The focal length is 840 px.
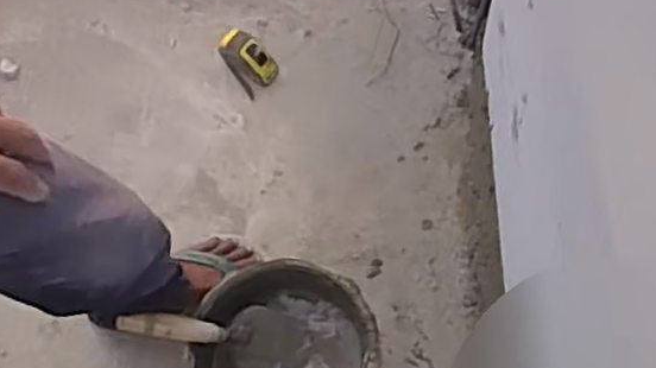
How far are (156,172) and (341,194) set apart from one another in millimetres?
293

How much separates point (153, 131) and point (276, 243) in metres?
0.284

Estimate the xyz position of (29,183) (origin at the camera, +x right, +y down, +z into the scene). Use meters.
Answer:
(-0.214, -0.001, 0.630)

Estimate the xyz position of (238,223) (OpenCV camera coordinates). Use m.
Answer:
(-0.136, 0.061, 1.303)

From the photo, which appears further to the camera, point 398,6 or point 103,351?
point 398,6

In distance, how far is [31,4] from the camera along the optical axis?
4.885 feet

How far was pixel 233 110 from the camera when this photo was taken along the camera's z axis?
4.516 ft

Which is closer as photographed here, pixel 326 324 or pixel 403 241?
pixel 326 324

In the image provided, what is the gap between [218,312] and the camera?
1.097 m

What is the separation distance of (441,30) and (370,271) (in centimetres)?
43.3

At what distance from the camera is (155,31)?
1.444 metres

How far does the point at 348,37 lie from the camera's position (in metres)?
1.417

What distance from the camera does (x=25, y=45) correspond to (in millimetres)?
1459

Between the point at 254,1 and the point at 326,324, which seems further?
the point at 254,1

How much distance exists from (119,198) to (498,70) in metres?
0.552

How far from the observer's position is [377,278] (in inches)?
49.47

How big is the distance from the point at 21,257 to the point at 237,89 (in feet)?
2.405

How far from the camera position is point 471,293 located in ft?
4.020

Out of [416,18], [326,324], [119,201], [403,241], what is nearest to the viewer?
[119,201]

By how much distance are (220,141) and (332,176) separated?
0.619 ft

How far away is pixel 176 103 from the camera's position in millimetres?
1393

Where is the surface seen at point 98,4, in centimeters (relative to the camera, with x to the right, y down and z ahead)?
(-39.1, -30.9, 147.8)

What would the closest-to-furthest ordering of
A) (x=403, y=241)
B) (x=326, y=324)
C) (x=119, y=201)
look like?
1. (x=119, y=201)
2. (x=326, y=324)
3. (x=403, y=241)
